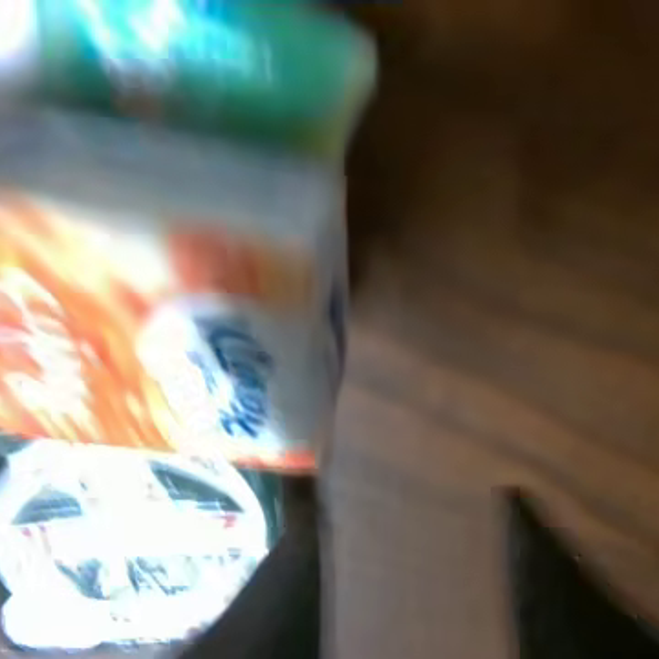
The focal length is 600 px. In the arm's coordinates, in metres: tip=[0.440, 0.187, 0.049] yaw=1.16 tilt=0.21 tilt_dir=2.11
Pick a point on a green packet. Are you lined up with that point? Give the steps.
Green packet: pixel (246, 70)
Spot straight below the gripper: (369, 410)
Gap right in the picture: about -0.022 m
Gap up in the picture: about 0.073 m
Picture right, in the arm's axes = (cos(yaw), sin(yaw)) = (cos(1.16), sin(1.16)) = (0.399, 0.917)
Picture up, in the arm's axes = (-sin(yaw), cos(yaw)) = (-0.917, 0.399)
Move = gap right * picture right + gap up * picture up = -0.022 * (0.399, 0.917) + 0.073 * (-0.917, 0.399) = (-0.076, 0.009) m
New position = tip + move = (0.440, 0.187) + (-0.076, 0.009) = (0.364, 0.196) m
Length of the move = sqrt((-0.076)^2 + 0.009^2) = 0.077 m
Lined up (within 0.02 m)? 0.077 >= 0.02, so no
